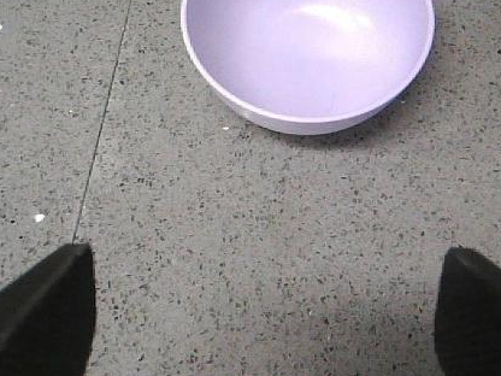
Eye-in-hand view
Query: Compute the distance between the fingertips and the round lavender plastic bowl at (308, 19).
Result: 26.6 cm.
